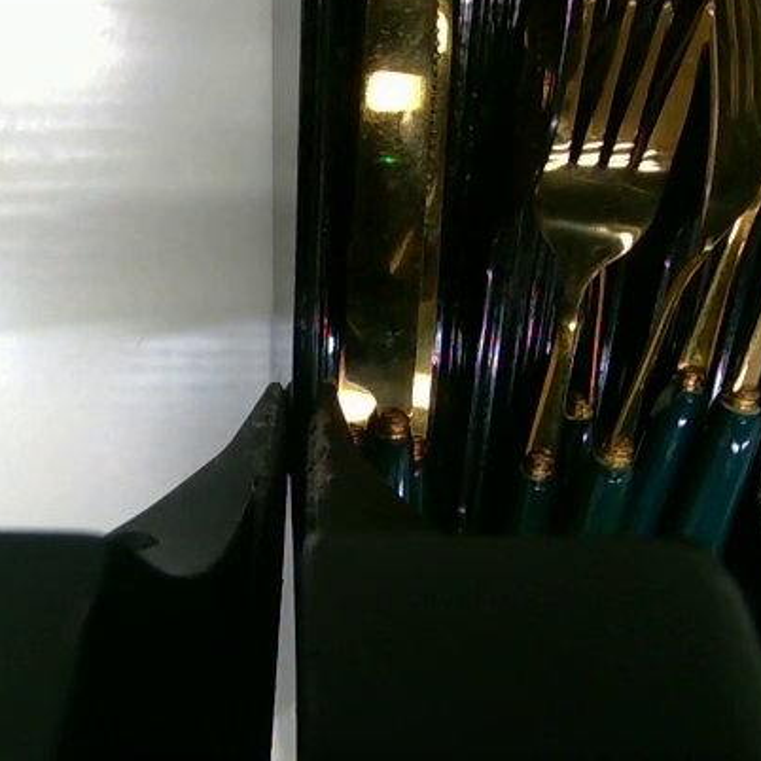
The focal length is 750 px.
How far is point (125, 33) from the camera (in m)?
0.14
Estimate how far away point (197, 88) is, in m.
0.15
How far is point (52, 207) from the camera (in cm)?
15.2
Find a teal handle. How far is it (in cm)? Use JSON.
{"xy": [733, 430], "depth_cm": 16.0}
